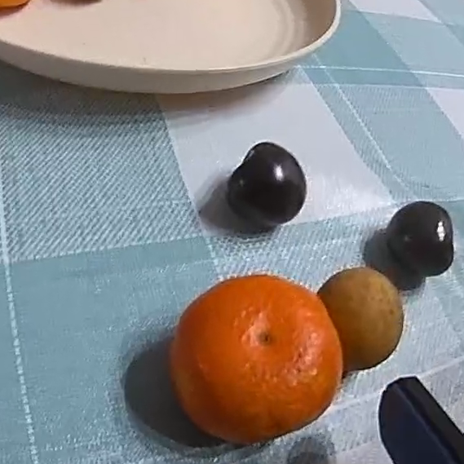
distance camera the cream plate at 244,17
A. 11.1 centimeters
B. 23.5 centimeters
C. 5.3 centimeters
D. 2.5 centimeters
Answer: B.
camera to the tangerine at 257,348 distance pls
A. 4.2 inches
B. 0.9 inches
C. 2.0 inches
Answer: A.
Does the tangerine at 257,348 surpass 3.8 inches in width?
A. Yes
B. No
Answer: B.
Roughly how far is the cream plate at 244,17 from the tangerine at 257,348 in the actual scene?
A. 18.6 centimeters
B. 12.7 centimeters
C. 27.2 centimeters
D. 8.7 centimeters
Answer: A.
